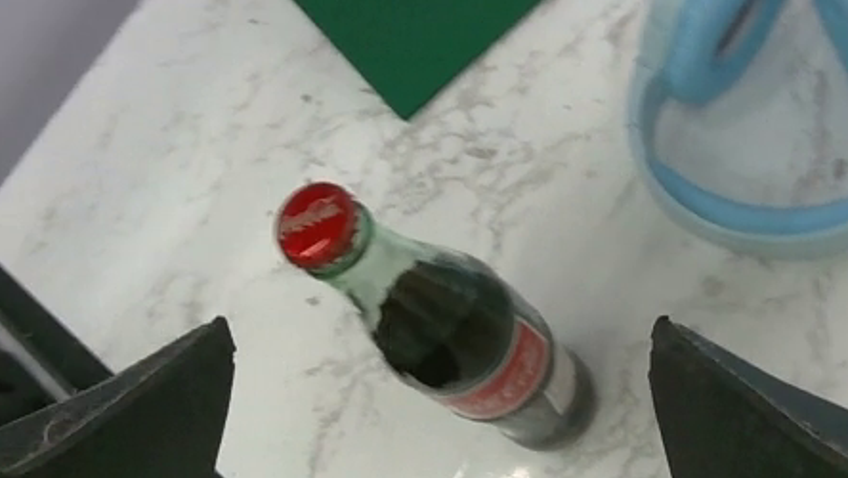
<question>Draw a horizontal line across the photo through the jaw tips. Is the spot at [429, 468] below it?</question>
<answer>yes</answer>
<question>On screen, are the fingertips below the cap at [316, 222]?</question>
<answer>yes</answer>
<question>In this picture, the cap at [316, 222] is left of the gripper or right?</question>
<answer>left</answer>
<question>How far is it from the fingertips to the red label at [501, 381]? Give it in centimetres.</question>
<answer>17.3</answer>
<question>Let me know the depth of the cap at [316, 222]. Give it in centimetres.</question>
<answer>22.5</answer>
